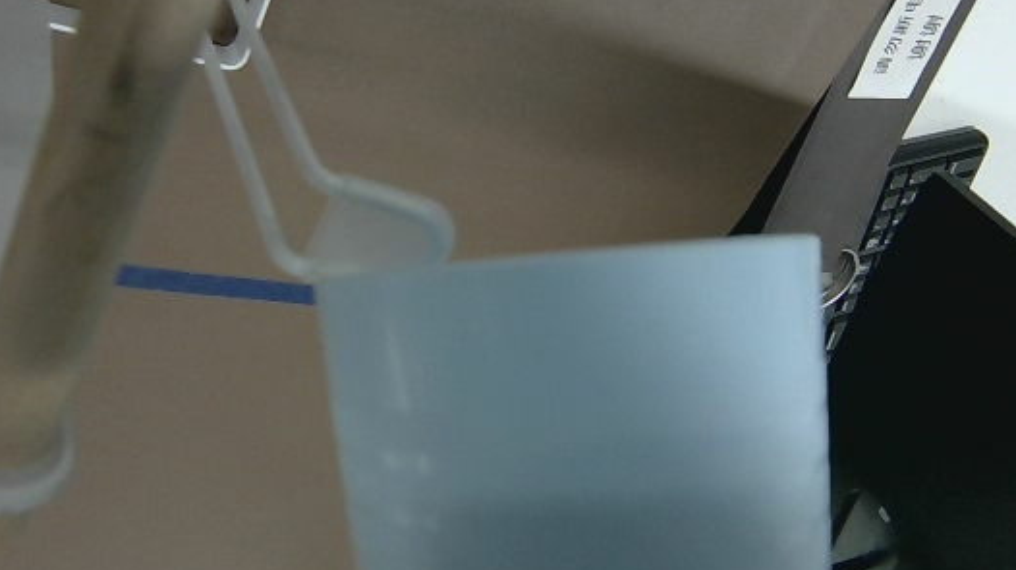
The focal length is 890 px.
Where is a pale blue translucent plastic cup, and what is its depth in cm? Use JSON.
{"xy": [574, 441], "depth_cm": 9.8}
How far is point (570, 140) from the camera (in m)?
0.372
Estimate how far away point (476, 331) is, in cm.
9.9
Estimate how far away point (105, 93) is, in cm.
10.0
